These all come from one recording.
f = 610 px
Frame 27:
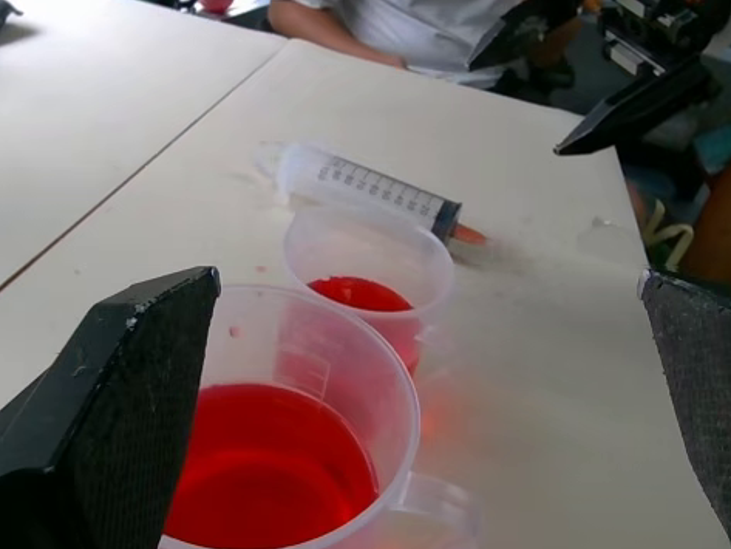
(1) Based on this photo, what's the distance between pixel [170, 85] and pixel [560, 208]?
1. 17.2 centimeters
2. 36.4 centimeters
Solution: 2.
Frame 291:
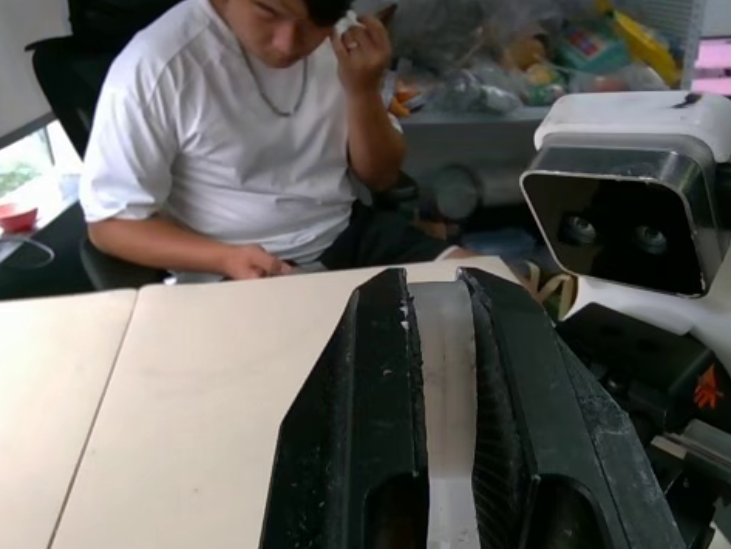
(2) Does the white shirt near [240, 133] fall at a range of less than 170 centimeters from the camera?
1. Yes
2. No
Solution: 1.
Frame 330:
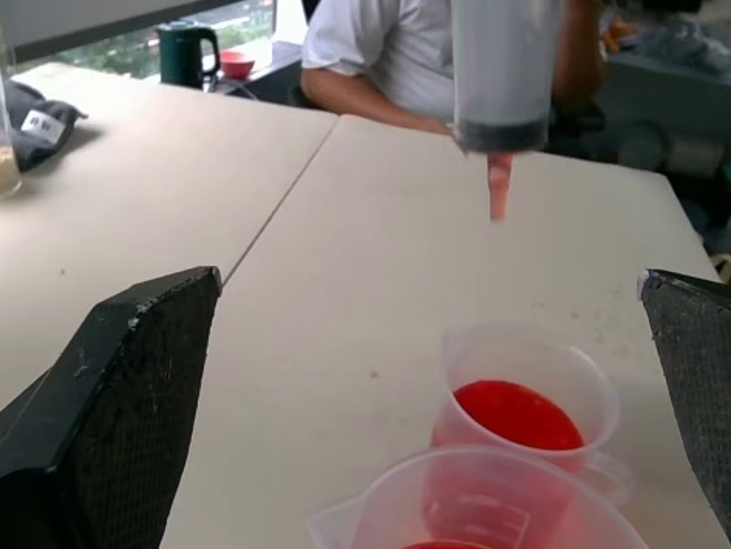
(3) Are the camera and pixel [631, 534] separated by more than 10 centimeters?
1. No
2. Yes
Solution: 2.
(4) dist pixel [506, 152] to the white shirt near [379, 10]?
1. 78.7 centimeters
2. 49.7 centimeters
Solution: 1.
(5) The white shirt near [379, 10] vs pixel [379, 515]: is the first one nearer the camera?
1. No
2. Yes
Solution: 1.
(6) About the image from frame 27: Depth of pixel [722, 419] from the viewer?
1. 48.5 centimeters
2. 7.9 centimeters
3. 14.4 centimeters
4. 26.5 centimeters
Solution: 2.
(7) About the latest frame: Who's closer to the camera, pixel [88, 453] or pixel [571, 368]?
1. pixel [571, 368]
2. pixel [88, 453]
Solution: 2.
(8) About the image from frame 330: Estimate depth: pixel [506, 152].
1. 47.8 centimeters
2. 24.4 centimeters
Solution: 2.
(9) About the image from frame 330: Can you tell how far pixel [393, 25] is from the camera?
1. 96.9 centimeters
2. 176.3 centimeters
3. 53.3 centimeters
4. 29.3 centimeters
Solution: 1.
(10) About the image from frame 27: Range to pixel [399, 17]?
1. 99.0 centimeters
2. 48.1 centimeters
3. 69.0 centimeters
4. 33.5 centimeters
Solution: 1.
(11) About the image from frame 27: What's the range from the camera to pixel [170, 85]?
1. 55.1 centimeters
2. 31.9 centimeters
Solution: 1.
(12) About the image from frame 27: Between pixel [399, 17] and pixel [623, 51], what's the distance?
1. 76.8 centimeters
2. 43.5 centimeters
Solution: 1.
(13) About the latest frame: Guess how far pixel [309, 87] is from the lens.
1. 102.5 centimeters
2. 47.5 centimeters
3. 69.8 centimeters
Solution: 1.
